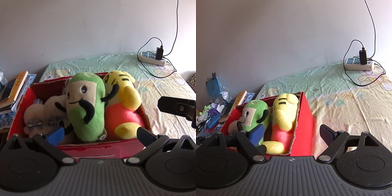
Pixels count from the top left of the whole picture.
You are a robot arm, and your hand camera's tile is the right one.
| distance from camera to pixel (290, 67) | 0.724 m. |
| 3D distance between the sheet at pixel (344, 120) and pixel (333, 174) | 0.325 m. |
| deeper of pixel (346, 16) and the sheet at pixel (344, 120) | Pixel (346, 16). |
| pixel (337, 101) distance to camera | 0.408 m. |
| viewer distance to pixel (320, 103) | 0.439 m. |
| camera range to pixel (292, 100) | 0.259 m. |
| depth reading for pixel (333, 174) | 0.043 m. |
| spatial distance pixel (337, 101) to pixel (292, 100) | 0.227 m. |
